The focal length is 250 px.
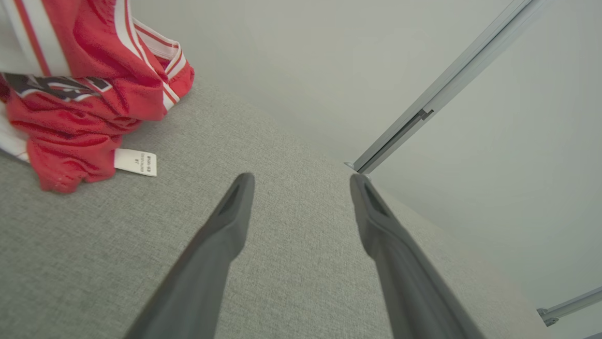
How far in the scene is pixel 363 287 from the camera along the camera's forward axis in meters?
0.26

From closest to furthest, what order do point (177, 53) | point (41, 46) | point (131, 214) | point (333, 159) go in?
1. point (41, 46)
2. point (131, 214)
3. point (177, 53)
4. point (333, 159)

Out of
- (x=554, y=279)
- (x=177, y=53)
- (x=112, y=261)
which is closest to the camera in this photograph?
(x=112, y=261)

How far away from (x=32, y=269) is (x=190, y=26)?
66.7 cm

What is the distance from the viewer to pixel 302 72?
0.66 meters

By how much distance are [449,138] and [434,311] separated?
2.478 ft

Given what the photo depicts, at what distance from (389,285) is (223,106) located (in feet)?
1.13

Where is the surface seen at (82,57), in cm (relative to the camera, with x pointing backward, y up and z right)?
(-15.0, 6.8, -13.3)

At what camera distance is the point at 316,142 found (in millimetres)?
758

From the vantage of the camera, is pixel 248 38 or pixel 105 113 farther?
pixel 248 38

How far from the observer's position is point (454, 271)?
39.9cm

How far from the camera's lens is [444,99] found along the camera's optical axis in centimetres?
63.9

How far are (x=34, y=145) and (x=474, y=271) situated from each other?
2.041 feet

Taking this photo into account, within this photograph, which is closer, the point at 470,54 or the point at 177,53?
the point at 177,53

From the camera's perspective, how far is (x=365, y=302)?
0.25 m

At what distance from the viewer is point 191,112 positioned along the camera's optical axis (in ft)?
1.00

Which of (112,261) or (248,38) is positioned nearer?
(112,261)

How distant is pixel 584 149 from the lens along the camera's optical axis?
639 millimetres

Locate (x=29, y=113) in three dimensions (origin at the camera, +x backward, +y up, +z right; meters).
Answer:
(-0.160, 0.036, -0.177)

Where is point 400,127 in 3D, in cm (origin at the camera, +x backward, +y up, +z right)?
(-70.1, 11.8, 28.2)

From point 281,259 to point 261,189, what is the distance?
80mm

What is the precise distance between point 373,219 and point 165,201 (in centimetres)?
18.4

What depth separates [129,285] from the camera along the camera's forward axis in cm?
15.9
